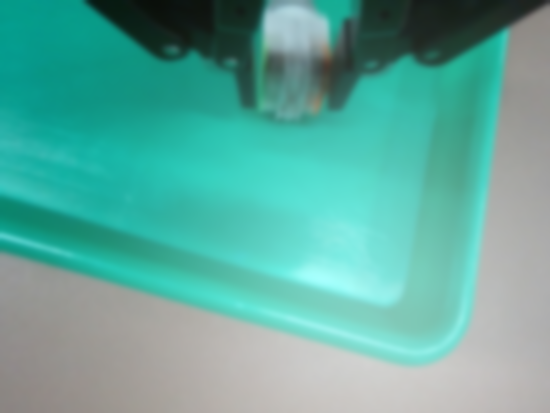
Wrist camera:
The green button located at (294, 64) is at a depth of 0.144 m.
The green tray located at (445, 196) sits 0.170 m from the camera.
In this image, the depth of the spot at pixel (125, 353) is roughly 0.150 m.
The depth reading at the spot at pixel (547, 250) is 0.184 m.
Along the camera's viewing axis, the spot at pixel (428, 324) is 0.148 m out.
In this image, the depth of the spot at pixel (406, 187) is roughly 0.181 m.
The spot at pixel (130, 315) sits 0.153 m from the camera.
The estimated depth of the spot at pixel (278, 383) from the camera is 0.154 m.
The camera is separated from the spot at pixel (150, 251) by 0.150 m.
